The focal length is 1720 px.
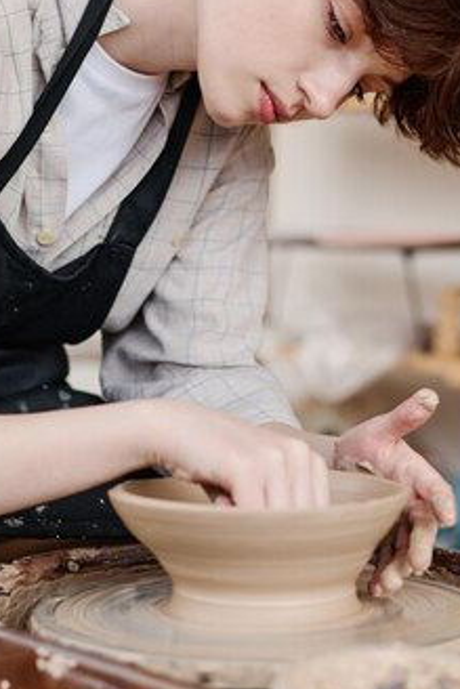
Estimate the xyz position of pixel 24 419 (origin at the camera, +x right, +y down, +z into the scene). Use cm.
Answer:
(-17, 6, 141)

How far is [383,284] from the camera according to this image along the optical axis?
4440 mm

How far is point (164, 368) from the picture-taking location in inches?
75.9

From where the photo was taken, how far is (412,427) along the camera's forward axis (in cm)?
156

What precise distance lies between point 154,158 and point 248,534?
60cm

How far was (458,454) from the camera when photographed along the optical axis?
4315mm

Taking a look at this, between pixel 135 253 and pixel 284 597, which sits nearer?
pixel 284 597

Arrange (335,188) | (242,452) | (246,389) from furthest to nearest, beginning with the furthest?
(335,188), (246,389), (242,452)

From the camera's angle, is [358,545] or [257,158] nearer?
[358,545]

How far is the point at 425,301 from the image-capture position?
4.40 m

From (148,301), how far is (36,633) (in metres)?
0.66

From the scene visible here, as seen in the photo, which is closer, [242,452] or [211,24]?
[242,452]

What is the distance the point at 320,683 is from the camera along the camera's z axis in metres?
1.15

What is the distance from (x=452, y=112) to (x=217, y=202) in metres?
0.35

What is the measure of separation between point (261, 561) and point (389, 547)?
24cm

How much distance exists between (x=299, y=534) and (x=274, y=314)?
3253 mm

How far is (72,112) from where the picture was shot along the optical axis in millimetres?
1693

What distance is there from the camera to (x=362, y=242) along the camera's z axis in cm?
386

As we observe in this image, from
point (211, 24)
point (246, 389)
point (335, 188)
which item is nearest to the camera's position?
point (211, 24)

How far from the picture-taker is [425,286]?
4401 millimetres

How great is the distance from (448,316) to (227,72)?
7.53 ft

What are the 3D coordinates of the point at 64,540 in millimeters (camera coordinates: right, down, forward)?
(-169, 200, 1766)

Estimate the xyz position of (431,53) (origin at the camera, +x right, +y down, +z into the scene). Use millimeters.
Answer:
(180, -259, 1523)
